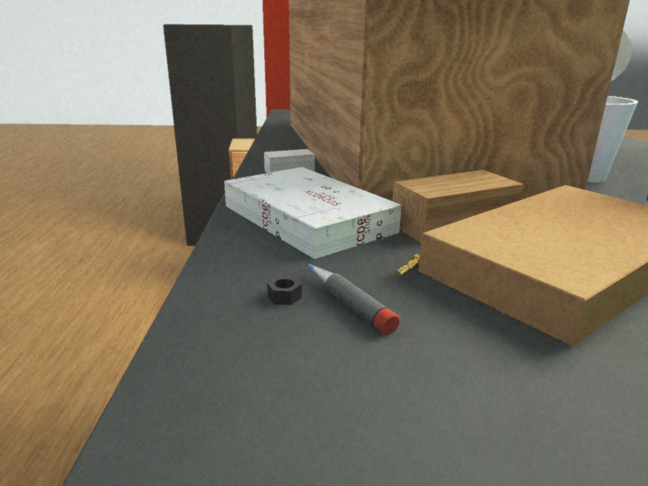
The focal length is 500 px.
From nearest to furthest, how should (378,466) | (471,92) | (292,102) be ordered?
(378,466) → (471,92) → (292,102)

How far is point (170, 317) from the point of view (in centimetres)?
29.7

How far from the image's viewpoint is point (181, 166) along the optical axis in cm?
210.6

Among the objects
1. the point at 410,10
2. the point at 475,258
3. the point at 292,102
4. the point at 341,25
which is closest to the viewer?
the point at 475,258

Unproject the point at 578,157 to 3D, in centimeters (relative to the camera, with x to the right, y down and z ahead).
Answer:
(25.2, -8.4, 49.0)

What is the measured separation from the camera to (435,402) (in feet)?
0.77

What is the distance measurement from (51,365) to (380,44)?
57.15 inches

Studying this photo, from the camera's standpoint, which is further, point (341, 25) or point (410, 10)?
point (341, 25)

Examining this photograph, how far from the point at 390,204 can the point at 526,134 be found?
0.16 metres

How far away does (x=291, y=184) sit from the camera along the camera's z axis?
46.0 cm

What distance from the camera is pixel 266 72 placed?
3.296 feet

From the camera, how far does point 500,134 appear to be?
463 millimetres

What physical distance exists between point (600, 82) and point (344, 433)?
421mm

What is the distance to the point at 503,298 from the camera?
303 millimetres

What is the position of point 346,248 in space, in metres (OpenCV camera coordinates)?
(0.017, 0.004, 0.389)

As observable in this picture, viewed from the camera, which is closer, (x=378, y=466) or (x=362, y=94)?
(x=378, y=466)

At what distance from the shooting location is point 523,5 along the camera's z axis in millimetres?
419

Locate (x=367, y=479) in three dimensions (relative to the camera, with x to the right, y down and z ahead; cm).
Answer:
(1.7, 9.2, 19.3)

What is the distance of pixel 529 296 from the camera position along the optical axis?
0.29 meters

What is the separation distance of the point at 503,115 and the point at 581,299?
243 millimetres

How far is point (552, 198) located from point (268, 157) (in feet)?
1.00

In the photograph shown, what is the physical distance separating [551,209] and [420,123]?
133mm

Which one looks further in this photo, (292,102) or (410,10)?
(292,102)
